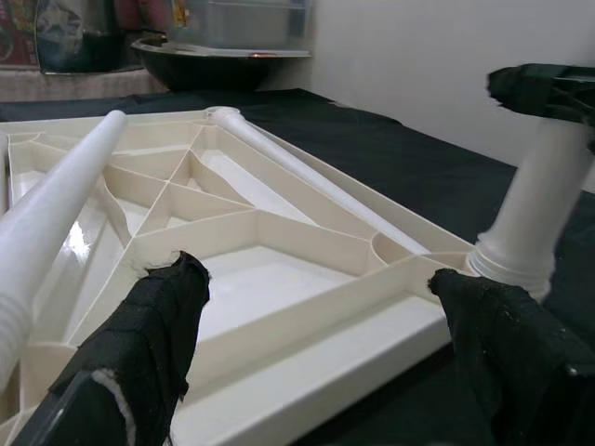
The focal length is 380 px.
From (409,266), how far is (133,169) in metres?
0.279

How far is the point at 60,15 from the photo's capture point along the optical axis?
917 mm

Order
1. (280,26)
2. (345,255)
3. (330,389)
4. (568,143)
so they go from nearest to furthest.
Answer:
(330,389) < (568,143) < (345,255) < (280,26)

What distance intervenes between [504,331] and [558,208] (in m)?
0.202

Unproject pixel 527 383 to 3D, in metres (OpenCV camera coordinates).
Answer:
(0.040, 0.029, 0.067)

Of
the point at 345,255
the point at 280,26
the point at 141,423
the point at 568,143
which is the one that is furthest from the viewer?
the point at 280,26

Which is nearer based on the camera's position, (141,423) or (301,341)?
(141,423)

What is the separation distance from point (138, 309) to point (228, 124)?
43.1 cm

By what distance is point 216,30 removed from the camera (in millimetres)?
820

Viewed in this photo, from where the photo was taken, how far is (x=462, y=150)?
63.1 centimetres

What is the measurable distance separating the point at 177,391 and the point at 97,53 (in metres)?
1.146

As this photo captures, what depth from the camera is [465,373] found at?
86 millimetres

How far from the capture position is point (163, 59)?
32.41 inches

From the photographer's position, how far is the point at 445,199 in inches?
17.25

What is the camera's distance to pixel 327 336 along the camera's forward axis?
0.214 m

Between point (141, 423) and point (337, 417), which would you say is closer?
point (141, 423)

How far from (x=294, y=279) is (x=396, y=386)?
0.098 meters

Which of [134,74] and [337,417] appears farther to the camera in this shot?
[134,74]

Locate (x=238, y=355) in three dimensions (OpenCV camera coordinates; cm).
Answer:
(-3.2, 6.6, 18.7)

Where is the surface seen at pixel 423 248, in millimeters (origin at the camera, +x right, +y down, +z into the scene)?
(87, 19, 276)

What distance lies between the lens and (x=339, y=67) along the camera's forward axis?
2.740 feet

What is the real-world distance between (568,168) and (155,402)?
248mm

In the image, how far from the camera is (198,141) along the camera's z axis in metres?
0.458
